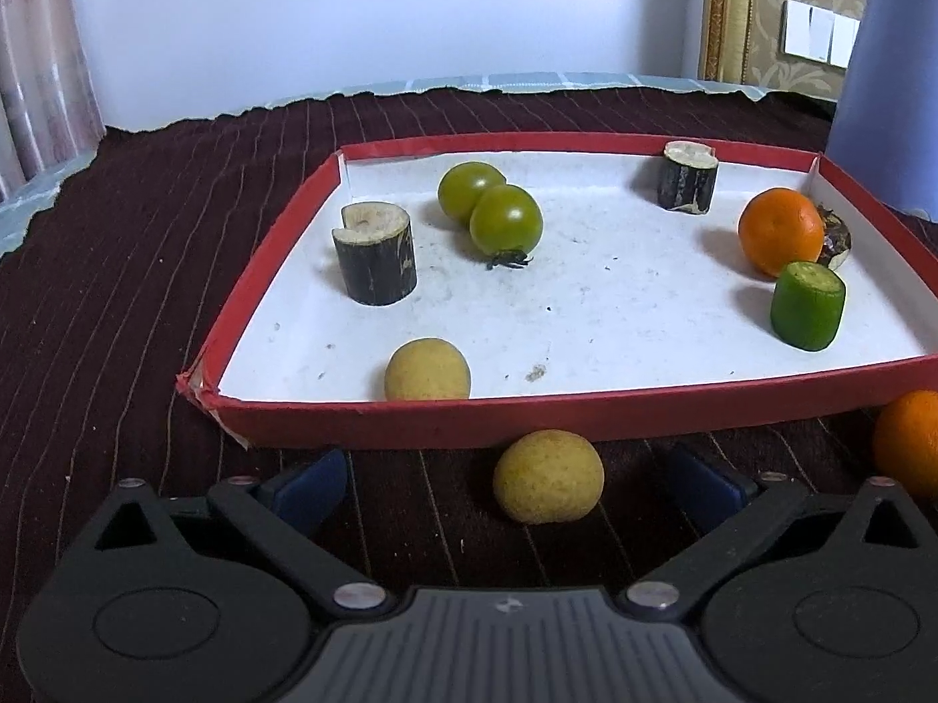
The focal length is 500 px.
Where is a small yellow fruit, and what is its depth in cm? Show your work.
Pixel: (551, 476)
Edge pixels: (494, 477), (604, 477)
Size in the image = 604 − 494 = 110 px
Actual size ≈ 3.0 cm
Distance from the camera = focal length × actual size / size in the image = 500 × 3.0 / 110 = 13.6 cm
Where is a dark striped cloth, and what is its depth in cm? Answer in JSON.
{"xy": [117, 284], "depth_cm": 23.7}
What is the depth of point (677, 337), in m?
0.194
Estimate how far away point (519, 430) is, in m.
0.143
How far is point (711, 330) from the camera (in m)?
0.197
